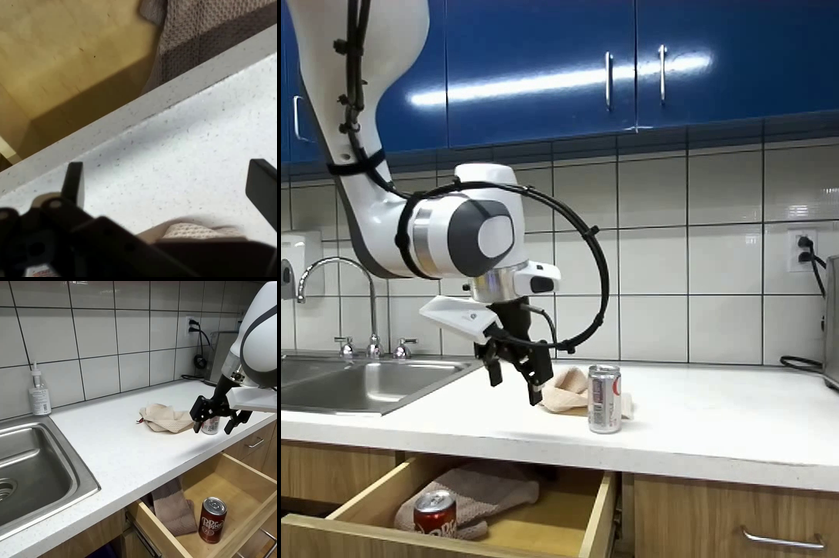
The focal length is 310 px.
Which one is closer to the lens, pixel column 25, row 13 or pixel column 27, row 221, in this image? pixel column 27, row 221
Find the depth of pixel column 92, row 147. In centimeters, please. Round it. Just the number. 23
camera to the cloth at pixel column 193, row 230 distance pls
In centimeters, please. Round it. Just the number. 29
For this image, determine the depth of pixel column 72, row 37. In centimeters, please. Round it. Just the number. 33
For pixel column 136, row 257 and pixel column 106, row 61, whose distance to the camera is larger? pixel column 106, row 61
